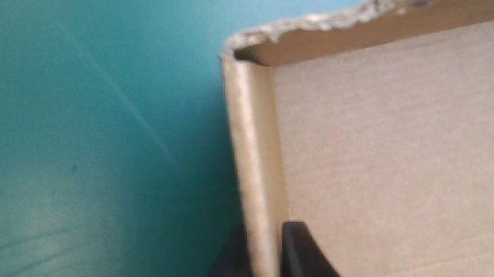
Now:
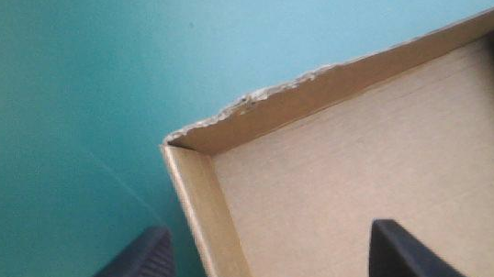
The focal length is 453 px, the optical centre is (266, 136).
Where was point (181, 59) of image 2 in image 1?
out of view
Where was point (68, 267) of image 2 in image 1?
[14, 200]
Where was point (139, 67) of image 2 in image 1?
out of view
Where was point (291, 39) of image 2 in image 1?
out of view
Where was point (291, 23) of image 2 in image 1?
out of view
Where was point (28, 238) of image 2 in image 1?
out of view
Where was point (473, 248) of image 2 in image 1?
out of view
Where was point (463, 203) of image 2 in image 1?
out of view
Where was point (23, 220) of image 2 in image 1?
out of view
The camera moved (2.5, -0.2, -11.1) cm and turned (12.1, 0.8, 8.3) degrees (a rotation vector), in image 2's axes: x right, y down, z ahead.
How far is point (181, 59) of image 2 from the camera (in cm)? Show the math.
In image 1: out of view, so can't triangulate
Depth ≈ 30.9 cm
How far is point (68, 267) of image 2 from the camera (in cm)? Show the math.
In image 1: (14, 200)
Lens distortion: small
Corrected for the turn = (14, 200) rotated by (-12.1, -0.8, -8.3) degrees = (9, 343)
Shift in y = 343 - 267 = 76 px
Pixels from centre = 343 - 136 = 207 px
Depth = (focal length · move down - pixels from centre · move ahead) / shift = (453 · (-0.2) - 207 · (-11.1)) / 76 = (-90.6 - (-2297.7)) / 76 = 2207.1 / 76 = 29.0 cm
